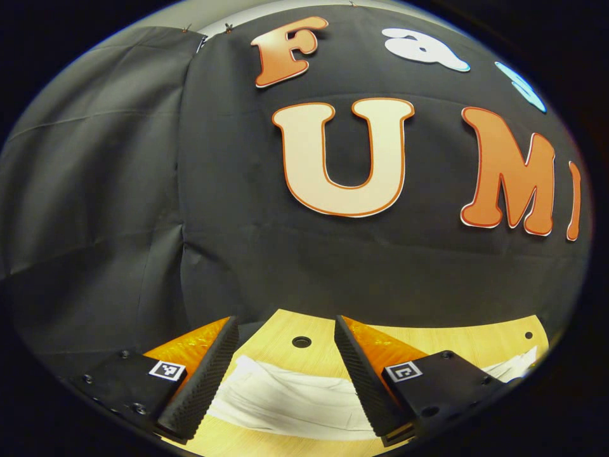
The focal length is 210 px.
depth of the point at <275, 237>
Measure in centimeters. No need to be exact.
The camera is 56 centimeters from the point at <275, 237>.
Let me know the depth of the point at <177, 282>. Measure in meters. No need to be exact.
Its depth is about 0.52 meters.
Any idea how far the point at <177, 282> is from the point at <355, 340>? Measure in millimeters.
Just about 611 millimeters.
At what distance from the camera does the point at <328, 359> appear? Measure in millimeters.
I'd say 431 millimeters.
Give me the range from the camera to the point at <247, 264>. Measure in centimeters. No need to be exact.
It's about 59 centimeters away.
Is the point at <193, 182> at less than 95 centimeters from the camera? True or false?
true
